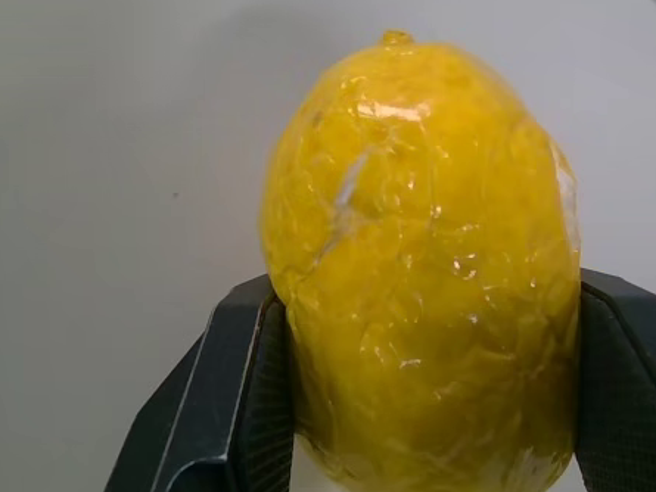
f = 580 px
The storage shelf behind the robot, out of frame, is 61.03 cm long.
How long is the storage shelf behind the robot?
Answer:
The storage shelf is 61.03 cm long.
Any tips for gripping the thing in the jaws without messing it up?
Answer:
Squeeze gently and avoid dragging it, since the shiny clear wrap on it could tear.
What's the range from the camera to the point at 574,226? Tell me briefly.
Answer:
Its depth is about 7.8 cm.
The yellow lemon at 425,279 and the point at 509,106: distance? Tell me briefly.
Answer:
About 2.8 cm apart.
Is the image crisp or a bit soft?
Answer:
It's a bit soft and grainy, with fine detail smeared.
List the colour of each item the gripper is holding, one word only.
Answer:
Yellow
Could you estimate how far the point at 509,106 is from the camera? Tell me briefly.
Answer:
It's roughly 7.7 cm from the lens.
How far away does the yellow lemon at 425,279 sit from the point where this was shot? Tell me briefly.
Answer:
Around 6.8 cm.
